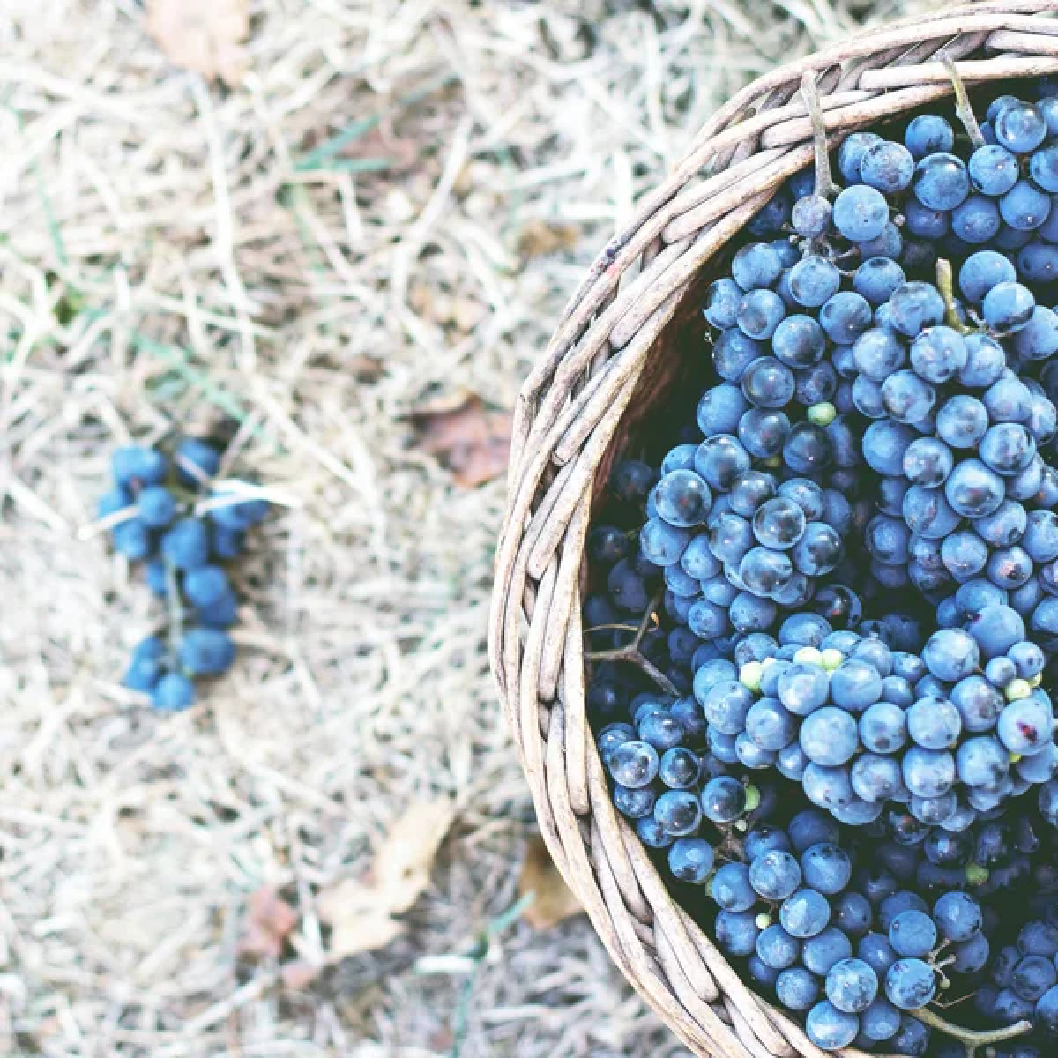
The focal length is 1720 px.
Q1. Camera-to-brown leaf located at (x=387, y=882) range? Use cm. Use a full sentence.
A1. The camera sees the brown leaf located at (x=387, y=882) at a depth of 53.9 cm.

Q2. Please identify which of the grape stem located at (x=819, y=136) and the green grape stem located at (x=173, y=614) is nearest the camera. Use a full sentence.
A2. Of the green grape stem located at (x=173, y=614) and the grape stem located at (x=819, y=136), the one nearer the lens is the grape stem.

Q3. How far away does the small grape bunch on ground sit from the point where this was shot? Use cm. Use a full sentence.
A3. From the lens, the small grape bunch on ground is about 53.9 cm away.

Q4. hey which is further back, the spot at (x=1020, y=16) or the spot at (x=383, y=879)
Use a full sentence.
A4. In terms of distance to the camera, between the spot at (x=1020, y=16) and the spot at (x=383, y=879) the larger belongs to the spot at (x=383, y=879).

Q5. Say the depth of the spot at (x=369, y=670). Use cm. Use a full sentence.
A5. From the viewpoint of this photo, the spot at (x=369, y=670) is 55.1 cm away.

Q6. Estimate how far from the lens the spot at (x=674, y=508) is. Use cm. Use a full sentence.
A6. In camera coordinates, the spot at (x=674, y=508) has a depth of 40.6 cm.

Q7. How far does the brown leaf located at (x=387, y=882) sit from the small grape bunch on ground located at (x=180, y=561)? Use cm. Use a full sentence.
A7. Between the small grape bunch on ground located at (x=180, y=561) and the brown leaf located at (x=387, y=882), the distance is 11.9 cm.

